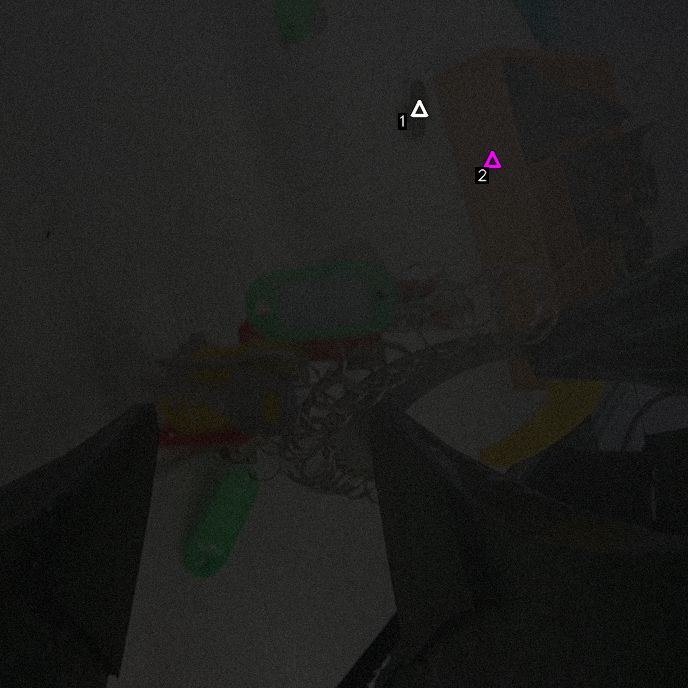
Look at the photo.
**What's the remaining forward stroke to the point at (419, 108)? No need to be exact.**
Around 0.30 m forward.

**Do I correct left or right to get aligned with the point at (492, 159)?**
Right.

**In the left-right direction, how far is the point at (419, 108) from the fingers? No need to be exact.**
Looks like 0.11 m right.

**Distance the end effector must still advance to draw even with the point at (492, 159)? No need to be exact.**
Still 0.29 m.

